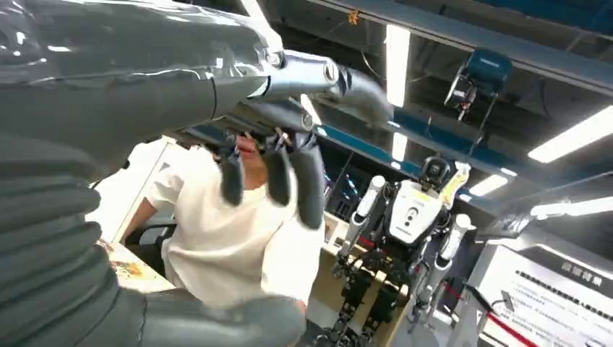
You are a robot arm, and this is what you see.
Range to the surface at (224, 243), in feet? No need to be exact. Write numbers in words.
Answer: three feet
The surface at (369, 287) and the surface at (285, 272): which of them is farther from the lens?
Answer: the surface at (369, 287)
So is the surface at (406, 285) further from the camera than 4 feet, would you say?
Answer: yes
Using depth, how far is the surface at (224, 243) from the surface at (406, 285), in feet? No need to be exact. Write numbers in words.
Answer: five feet
